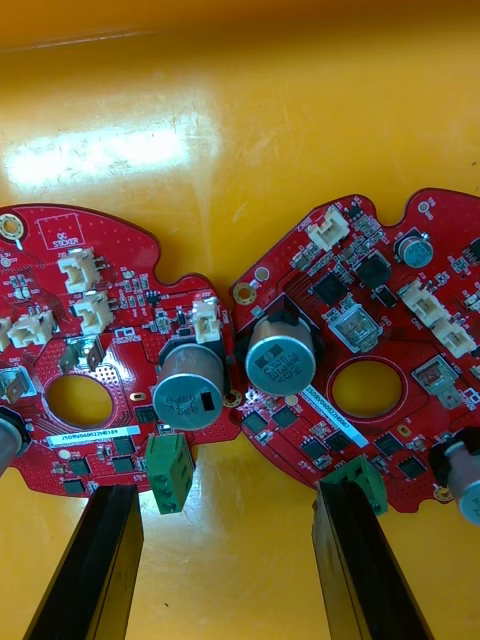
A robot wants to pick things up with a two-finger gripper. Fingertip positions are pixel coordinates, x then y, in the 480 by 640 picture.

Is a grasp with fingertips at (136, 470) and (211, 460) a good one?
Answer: Yes

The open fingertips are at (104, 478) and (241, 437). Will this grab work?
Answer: Yes

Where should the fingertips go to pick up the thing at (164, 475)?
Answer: [[118, 468], [225, 460]]

